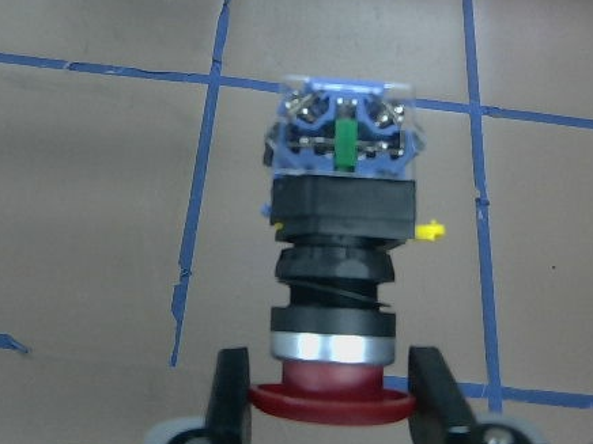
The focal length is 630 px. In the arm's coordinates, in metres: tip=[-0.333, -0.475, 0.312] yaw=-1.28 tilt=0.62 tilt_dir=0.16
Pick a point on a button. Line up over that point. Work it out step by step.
Button: pixel (340, 226)
Spot straight below the gripper: (327, 385)
Offset right in the image: about -0.002 m
Offset up in the image: about 0.026 m
Image right, in the arm's axes = (cos(yaw), sin(yaw)) = (cos(-1.28), sin(-1.28)) = (0.287, -0.958)
Image up, in the arm's axes = (-sin(yaw), cos(yaw)) = (0.958, 0.287)
Move = offset right * image right + offset up * image up = -0.002 * (0.287, -0.958) + 0.026 * (0.958, 0.287) = (0.024, 0.009) m
Goal = tip + move = (-0.333, -0.475) + (0.024, 0.009) = (-0.309, -0.466) m
Length of the move = sqrt(0.024^2 + 0.009^2) = 0.026 m
Lined up already (within 0.02 m)? 0.026 >= 0.02, so no
